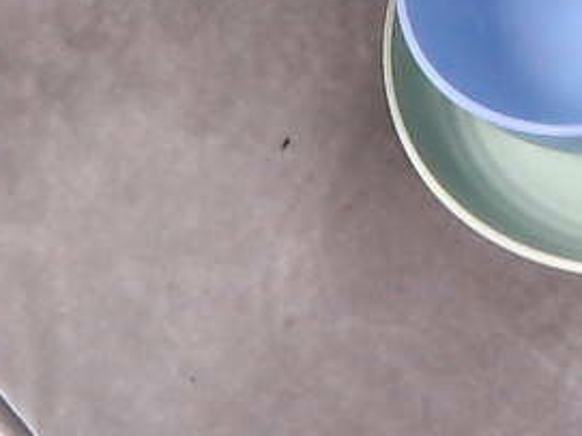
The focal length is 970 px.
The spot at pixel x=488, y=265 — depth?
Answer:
12.8 inches
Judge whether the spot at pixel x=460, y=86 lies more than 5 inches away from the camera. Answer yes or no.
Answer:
Yes
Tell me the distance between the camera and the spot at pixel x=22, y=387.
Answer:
16.2 inches
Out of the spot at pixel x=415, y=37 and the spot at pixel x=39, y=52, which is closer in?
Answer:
The spot at pixel x=415, y=37
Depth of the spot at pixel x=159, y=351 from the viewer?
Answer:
15.0 inches
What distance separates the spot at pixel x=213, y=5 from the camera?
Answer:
17.2 inches
